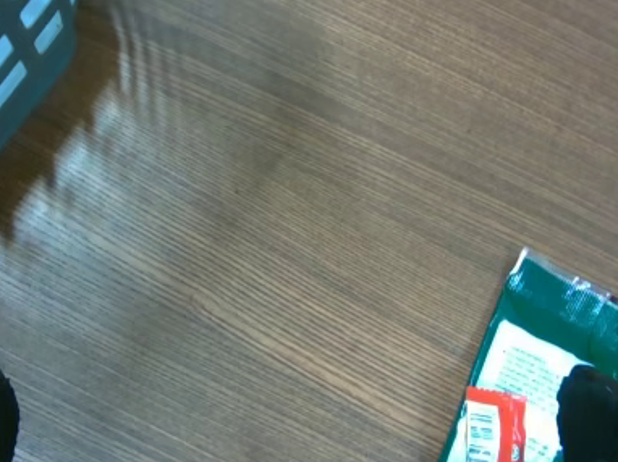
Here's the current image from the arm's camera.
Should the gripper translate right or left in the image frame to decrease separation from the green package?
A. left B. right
B
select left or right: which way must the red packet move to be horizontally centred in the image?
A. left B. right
A
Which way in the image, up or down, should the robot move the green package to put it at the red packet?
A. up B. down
B
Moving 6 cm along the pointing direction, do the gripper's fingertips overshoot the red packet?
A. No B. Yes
A
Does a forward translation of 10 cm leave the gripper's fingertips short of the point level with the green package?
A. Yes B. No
A
